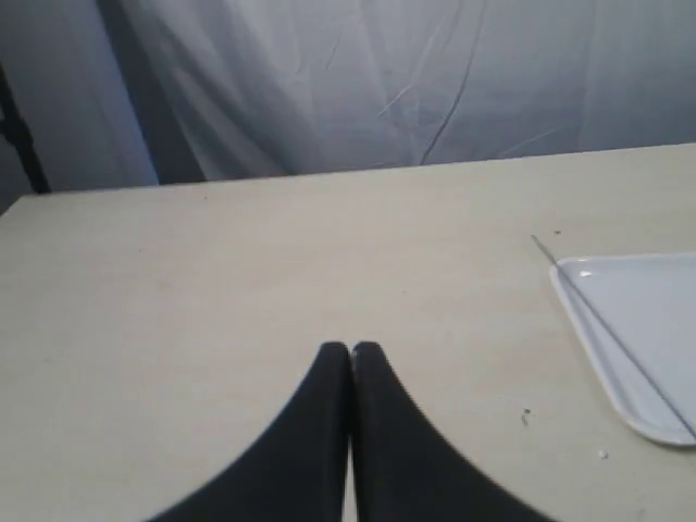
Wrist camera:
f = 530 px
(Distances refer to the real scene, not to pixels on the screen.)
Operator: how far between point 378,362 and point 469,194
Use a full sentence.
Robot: Point 378,362 and point 469,194 are 21.0 inches apart.
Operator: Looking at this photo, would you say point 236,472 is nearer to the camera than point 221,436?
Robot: yes
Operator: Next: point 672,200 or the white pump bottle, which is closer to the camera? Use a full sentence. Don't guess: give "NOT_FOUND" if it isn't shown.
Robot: NOT_FOUND
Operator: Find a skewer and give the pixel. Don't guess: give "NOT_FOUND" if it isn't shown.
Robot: 609,327
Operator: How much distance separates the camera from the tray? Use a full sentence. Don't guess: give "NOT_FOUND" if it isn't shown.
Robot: Relative to the camera, the tray sits at a depth of 16.3 inches.
